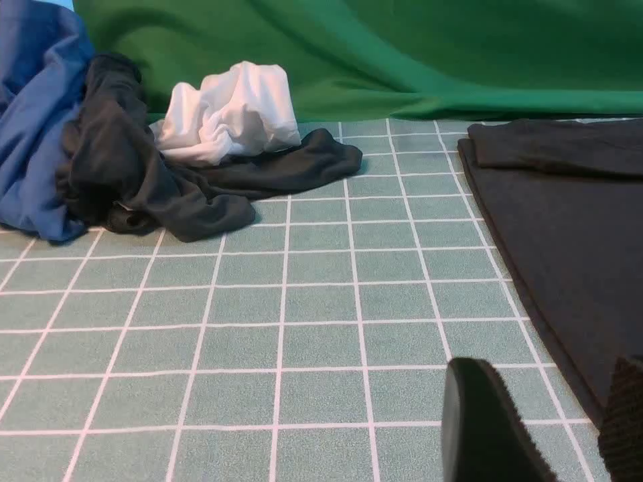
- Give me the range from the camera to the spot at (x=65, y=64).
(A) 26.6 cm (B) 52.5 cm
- B
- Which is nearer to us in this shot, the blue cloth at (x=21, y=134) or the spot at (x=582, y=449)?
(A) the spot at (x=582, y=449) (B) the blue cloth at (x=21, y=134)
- A
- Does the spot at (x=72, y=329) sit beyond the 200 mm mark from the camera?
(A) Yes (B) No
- A
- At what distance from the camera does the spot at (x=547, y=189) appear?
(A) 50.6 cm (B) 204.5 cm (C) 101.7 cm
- A
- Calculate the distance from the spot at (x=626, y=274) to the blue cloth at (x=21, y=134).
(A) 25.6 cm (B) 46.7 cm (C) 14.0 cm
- B
